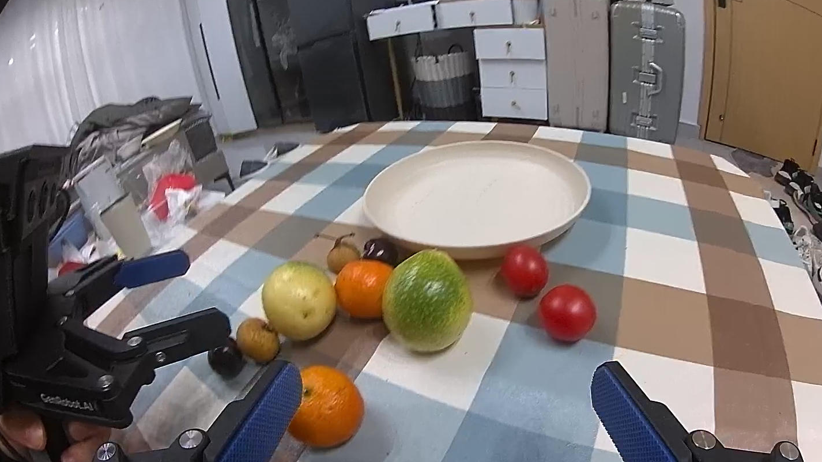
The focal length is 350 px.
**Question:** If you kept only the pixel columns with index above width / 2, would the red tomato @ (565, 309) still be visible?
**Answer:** Yes.

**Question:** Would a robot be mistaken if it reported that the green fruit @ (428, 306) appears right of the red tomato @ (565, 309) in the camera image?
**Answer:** Yes.

